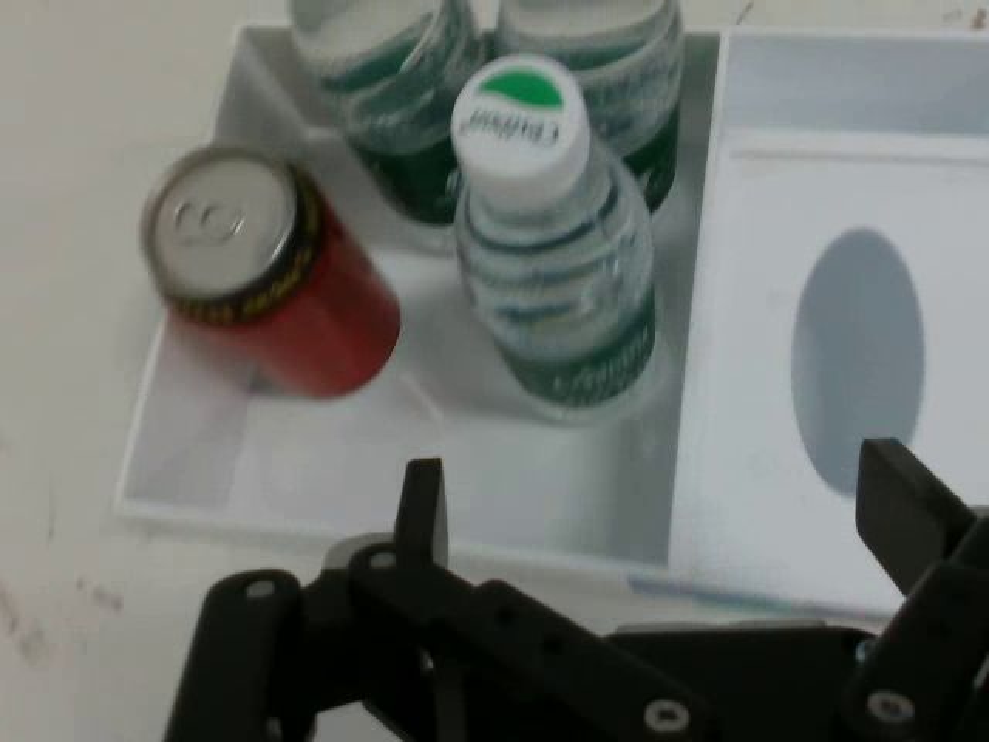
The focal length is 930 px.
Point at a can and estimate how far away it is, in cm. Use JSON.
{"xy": [255, 263], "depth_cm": 30.3}
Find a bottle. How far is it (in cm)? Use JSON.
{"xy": [553, 238], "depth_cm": 24.6}
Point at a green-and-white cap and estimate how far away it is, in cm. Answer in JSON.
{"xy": [519, 127], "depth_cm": 21.9}
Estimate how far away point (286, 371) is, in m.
0.362
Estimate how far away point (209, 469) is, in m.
0.383
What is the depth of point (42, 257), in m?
0.457
